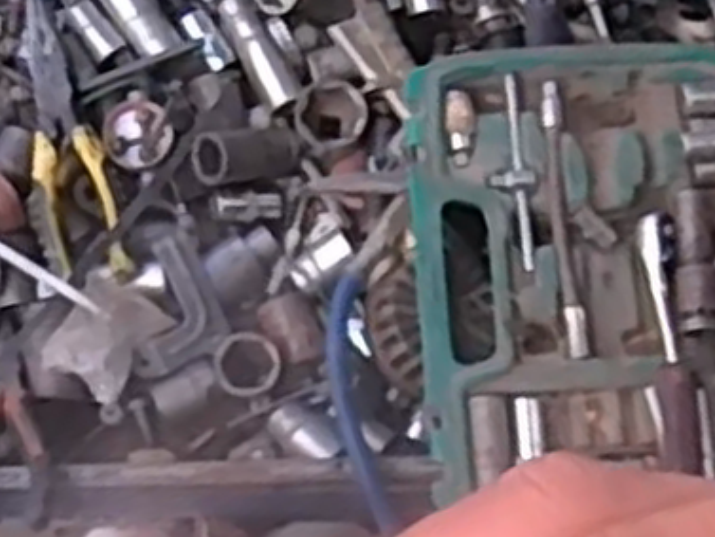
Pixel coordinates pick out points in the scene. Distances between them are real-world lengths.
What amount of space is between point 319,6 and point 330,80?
5.5 cm

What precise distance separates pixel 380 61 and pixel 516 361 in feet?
0.606

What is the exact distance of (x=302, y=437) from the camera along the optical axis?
0.732 meters

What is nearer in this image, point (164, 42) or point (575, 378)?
point (575, 378)

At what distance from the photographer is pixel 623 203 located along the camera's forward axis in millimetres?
714

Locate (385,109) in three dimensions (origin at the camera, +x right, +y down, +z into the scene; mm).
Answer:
(16, -90, 751)

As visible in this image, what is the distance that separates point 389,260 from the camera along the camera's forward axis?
739mm

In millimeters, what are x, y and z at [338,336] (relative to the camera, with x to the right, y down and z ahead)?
(-10, 36, 694)

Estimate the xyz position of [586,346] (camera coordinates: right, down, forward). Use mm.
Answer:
(117, 40, 695)

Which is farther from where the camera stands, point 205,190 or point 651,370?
point 205,190

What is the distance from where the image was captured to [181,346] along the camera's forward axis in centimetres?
73.8

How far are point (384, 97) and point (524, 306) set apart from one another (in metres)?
0.145

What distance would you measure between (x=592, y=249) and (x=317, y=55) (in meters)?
0.199

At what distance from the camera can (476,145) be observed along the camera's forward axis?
710 mm

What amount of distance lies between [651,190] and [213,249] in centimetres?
24.1

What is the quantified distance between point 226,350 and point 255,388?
0.027 metres

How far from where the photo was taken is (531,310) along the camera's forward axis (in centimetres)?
69.5

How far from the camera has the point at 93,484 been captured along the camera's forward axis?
690 millimetres

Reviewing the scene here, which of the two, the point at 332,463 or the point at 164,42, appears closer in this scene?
the point at 332,463

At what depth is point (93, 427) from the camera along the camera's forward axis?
73.7cm

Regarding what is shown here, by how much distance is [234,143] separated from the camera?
2.434 feet
